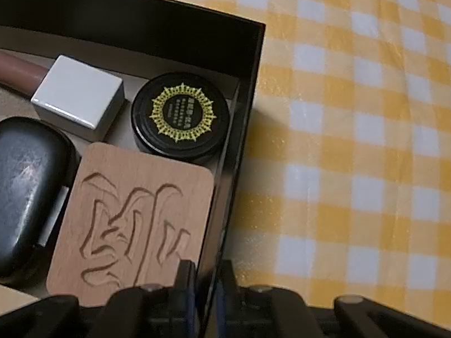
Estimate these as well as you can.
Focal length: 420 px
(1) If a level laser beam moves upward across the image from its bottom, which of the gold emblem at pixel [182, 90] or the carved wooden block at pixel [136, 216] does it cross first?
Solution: the carved wooden block
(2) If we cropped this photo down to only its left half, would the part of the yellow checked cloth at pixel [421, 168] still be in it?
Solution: no
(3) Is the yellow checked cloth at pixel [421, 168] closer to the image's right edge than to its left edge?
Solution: yes
